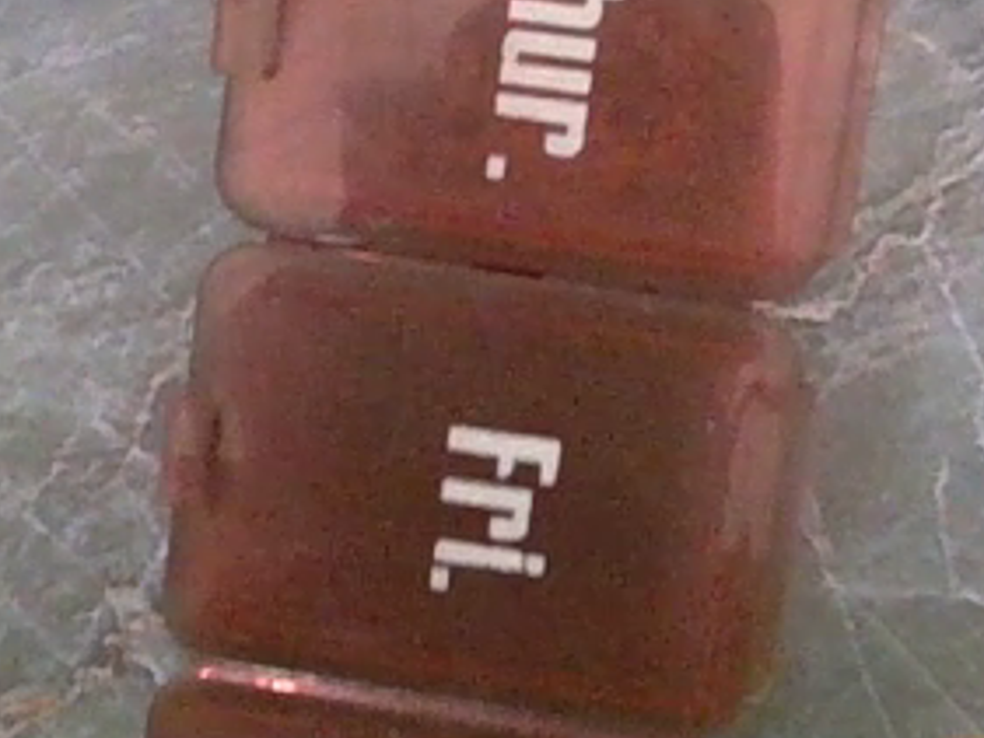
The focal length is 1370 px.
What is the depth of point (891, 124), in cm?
10.5
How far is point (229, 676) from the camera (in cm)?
9.0
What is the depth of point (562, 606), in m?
0.09
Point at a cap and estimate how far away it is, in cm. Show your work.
Location: (541, 43)
Opposite edges: (217, 2), (871, 80)
Apparent span = √((871 - 217)² + (80 - 2)²) = 659 px
Real span ≈ 4.1 cm
Distance = focal length × real span / apparent span = 1370 × 4.1 / 659 = 8.5 cm
